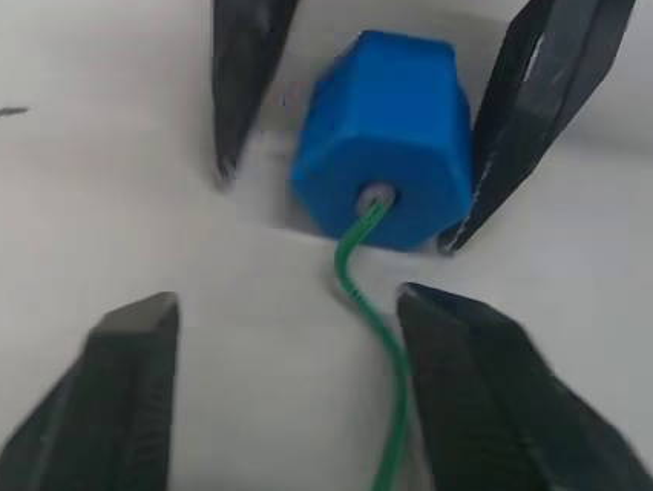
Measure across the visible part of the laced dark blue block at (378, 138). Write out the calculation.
Actual size ≈ 3.0 cm
Endpoints: (304, 127), (471, 153)
Apparent size = √((471 − 304)² + (153 − 127)²) = 169 px
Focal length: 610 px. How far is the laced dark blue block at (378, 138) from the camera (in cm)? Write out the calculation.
Distance = focal length × actual size ÷ apparent size = 610 × 3.0 ÷ 169 = 10.8 cm
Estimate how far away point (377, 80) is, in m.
0.107
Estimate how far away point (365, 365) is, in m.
0.102
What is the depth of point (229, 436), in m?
0.094
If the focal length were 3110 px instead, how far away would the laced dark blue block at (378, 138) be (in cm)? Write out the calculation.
Distance = focal length × actual size ÷ apparent size = 3110 × 3.0 ÷ 169 = 55.2 cm
